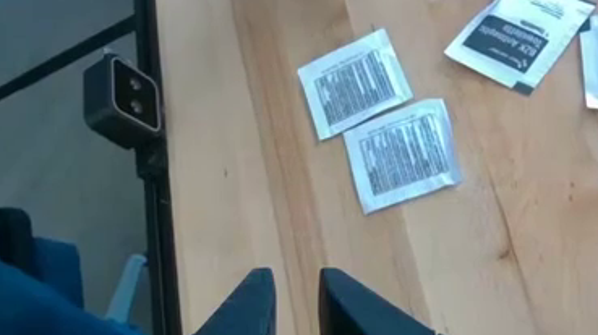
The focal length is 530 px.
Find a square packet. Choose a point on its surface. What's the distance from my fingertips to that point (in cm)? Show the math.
Where the fingertips would meet: pixel (307, 295), depth ≈ 10.9 cm
Square packet: pixel (512, 42), depth ≈ 26.9 cm
Ahead = object depth - fingertip depth = 26.9 - 10.9 = 16.0 cm
Right of the fingertips ≈ 12.1 cm
Down from the fingertips ≈ -10.2 cm
Distance = √(ahead² + right² + down²) = √(16.0² + 12.1² + (-10.2)²) = 22.5 cm
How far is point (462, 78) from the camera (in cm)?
27.9
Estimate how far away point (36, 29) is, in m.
1.928
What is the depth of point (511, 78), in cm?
26.6
